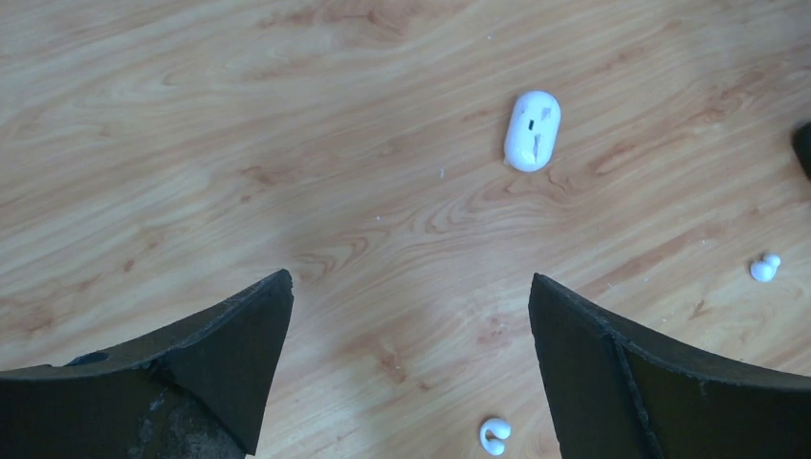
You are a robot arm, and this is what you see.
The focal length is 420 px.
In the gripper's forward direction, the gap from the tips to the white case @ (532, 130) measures 19.1 centimeters.
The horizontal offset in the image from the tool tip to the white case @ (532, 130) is 9.6 centimeters to the right.
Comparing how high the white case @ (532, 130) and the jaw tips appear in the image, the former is higher.
